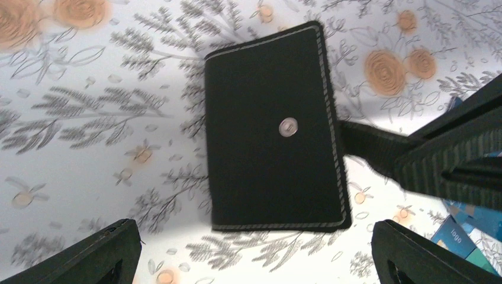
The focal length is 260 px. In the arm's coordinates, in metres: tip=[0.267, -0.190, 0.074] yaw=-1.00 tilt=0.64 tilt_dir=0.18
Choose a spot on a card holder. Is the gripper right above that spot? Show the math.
Card holder: at (276, 167)
Spot straight below the gripper: (234, 217)
Gap right in the image ≈ 0.018 m
Gap up in the image ≈ 0.026 m
Image right, in the arm's axes = (cos(yaw), sin(yaw)) = (cos(-1.00), sin(-1.00)) = (0.540, -0.841)
Image up, in the arm's axes = (-sin(yaw), cos(yaw)) = (0.841, 0.540)
Move = gap right × image right + gap up × image up = 0.018 × (0.540, -0.841) + 0.026 × (0.841, 0.540) = (0.032, -0.001) m
Target = tip + move = (0.267, -0.190) + (0.032, -0.001) = (0.299, -0.191) m
Length of the move = √(0.032² + (-0.001)²) = 0.032 m
Lined up (within 0.02 m)? 0.032 ≥ 0.02, so no
